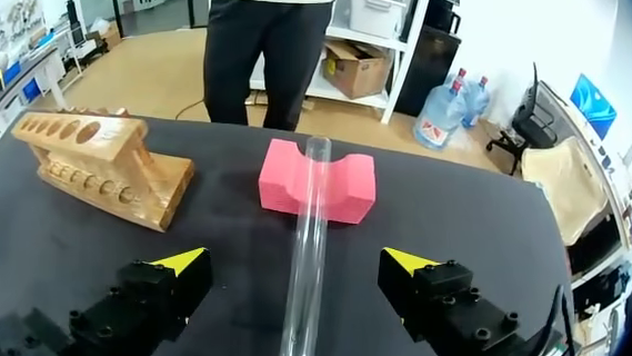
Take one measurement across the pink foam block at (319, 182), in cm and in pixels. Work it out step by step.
Actual size ≈ 8.1 cm
Edge pixels: (260, 172), (375, 192)
Size in pixels = √((375 - 260)² + (192 - 172)²) = 117 px
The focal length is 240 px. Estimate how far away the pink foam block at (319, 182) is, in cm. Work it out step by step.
Depth = focal length × actual size / size in pixels = 240 × 8.1 / 117 = 16.6 cm
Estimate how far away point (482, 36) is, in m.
1.185
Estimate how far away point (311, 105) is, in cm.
148.3
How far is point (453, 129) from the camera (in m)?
1.250
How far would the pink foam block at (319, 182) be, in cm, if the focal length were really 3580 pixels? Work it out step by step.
Depth = focal length × actual size / size in pixels = 3580 × 8.1 / 117 = 247.8 cm
